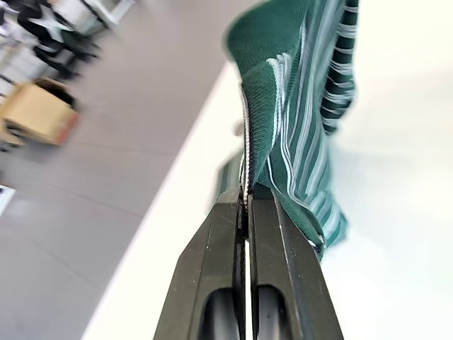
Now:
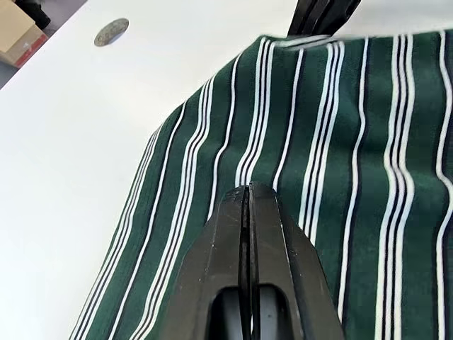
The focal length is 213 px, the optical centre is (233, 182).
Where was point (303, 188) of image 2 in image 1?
moved
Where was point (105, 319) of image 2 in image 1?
hidden
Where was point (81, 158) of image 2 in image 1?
hidden
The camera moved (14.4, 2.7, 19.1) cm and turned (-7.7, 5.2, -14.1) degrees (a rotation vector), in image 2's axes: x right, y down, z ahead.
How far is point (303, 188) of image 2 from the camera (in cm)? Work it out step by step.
Same point in image 1: it moved, so can't triangulate
Depth: about 10.9 cm
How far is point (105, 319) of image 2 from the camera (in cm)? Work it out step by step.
Same point in image 1: hidden, so can't triangulate
Depth: about 13.1 cm
